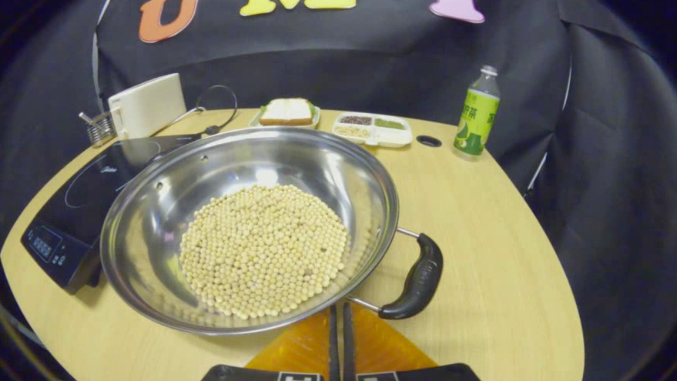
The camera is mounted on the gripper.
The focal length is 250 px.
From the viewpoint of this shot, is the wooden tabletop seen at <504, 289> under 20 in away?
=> Yes.
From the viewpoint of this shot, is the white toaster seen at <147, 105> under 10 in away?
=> No.
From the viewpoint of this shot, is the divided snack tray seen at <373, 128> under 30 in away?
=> Yes.
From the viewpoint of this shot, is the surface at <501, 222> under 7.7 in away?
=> No.
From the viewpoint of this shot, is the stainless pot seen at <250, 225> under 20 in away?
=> Yes.
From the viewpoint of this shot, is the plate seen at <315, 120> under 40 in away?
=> Yes.
